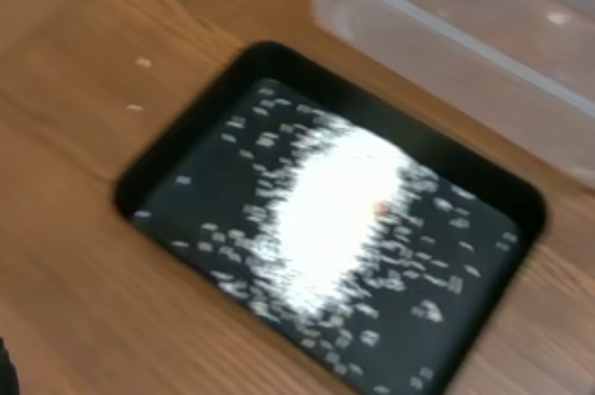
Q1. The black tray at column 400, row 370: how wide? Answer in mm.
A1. Approximately 185 mm.

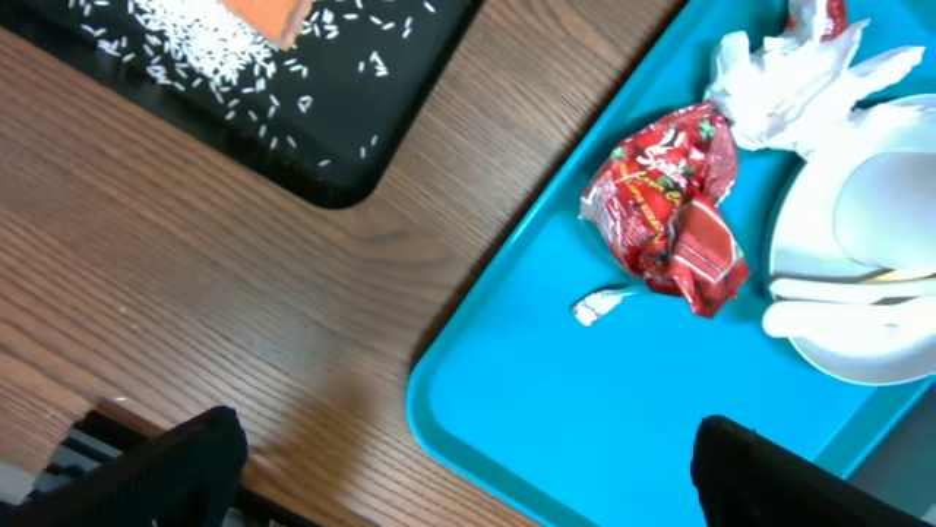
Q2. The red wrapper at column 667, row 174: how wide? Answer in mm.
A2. Approximately 111 mm.

